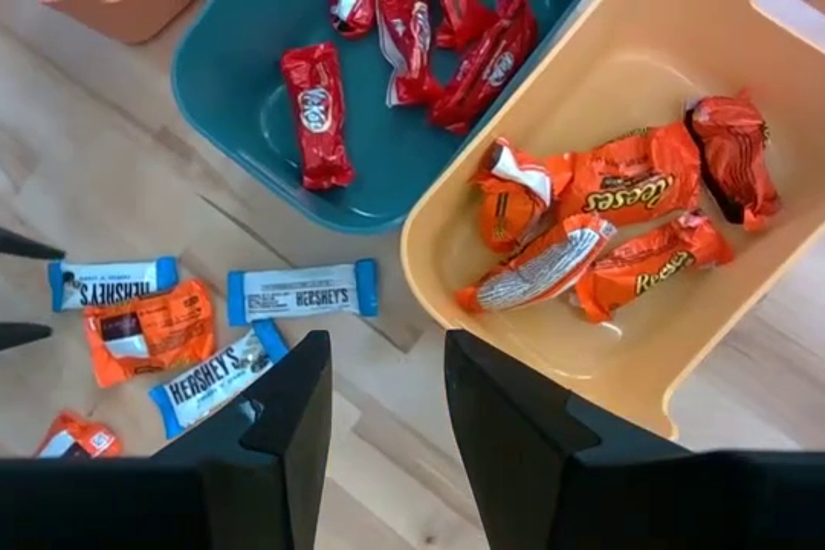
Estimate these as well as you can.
Operator: I'm trying to figure out which is farther from the gripper's fingertips, the teal bin near 228,84 or the yellow bin near 650,54. Which is it?
Robot: yellow bin
Operator: When the teal bin near 228,84 is moved to the orange candy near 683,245, is the motion up or down in the image?
Robot: down
Operator: On the image's horizontal axis, does the teal bin near 228,84 fall left or right of the orange candy?
Robot: left
